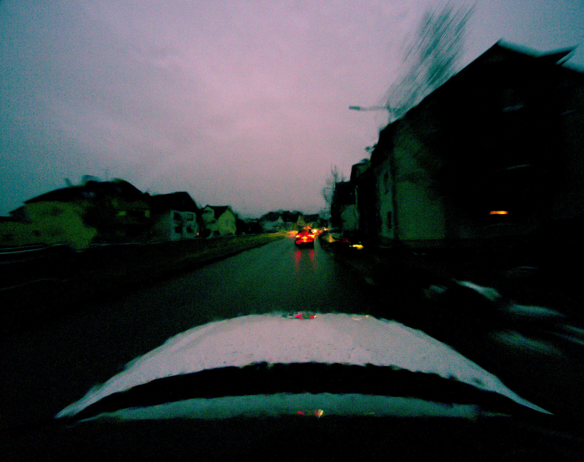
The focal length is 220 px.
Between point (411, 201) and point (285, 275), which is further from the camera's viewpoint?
point (411, 201)

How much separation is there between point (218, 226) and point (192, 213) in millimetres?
11024

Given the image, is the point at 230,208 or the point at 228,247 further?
the point at 230,208

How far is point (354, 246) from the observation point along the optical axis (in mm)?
12514

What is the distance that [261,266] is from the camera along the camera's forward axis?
9414 mm

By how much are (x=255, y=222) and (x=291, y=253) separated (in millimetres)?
49045

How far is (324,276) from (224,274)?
3.50m

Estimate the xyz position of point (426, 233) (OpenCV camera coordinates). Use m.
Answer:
(7.45, 0.20, 12.48)

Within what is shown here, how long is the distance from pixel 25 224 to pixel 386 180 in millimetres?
47575

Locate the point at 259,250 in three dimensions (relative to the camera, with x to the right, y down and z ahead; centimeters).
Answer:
(-277, 158, 1669)

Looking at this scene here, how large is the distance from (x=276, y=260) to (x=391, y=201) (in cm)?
870

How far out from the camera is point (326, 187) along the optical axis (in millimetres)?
17973

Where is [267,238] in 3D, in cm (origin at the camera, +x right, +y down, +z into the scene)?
(-405, 128, 3090)

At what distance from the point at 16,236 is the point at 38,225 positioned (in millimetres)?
4916

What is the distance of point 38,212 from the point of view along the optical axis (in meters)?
30.3

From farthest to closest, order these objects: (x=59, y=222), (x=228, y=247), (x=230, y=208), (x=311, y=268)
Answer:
(x=230, y=208)
(x=59, y=222)
(x=228, y=247)
(x=311, y=268)

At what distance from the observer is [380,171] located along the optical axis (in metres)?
4.88

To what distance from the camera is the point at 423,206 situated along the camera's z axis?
491 inches

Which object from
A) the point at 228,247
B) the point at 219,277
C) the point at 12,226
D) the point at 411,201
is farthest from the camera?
the point at 12,226

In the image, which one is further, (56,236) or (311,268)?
(56,236)

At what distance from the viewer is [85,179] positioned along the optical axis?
107 ft

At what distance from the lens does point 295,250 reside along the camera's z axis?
16346 mm

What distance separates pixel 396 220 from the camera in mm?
13005
